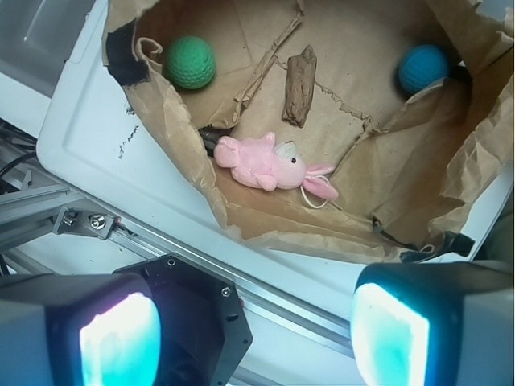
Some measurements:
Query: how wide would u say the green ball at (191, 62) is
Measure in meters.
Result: 0.038 meters.
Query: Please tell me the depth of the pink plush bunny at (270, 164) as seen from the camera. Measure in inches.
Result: 8.4 inches.
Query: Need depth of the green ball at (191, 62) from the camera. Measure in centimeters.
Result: 19.7 centimeters.
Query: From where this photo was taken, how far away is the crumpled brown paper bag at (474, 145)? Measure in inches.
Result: 5.7 inches.
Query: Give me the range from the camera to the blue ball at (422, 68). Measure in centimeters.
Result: 19.6 centimeters.
